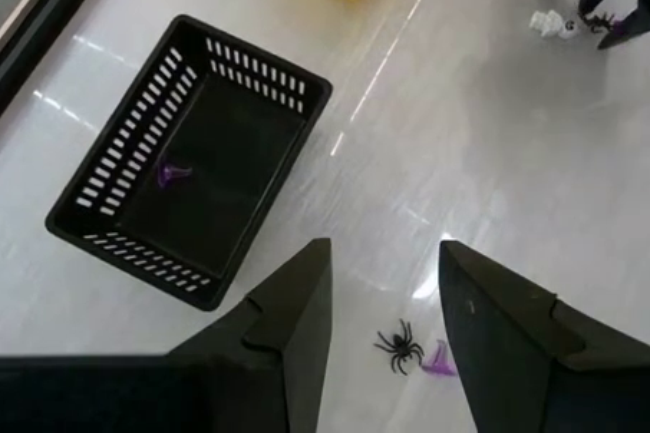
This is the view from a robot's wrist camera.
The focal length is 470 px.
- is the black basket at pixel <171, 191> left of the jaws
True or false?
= True
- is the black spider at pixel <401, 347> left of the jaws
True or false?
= False
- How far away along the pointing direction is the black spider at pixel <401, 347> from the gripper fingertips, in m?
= 0.155
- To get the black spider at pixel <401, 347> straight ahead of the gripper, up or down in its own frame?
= down
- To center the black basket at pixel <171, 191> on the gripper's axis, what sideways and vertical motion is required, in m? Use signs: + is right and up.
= -0.131, -0.061
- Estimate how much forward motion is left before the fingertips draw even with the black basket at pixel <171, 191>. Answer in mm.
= 202
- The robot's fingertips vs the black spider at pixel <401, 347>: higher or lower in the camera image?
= Higher
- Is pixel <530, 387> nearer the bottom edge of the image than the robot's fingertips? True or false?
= True
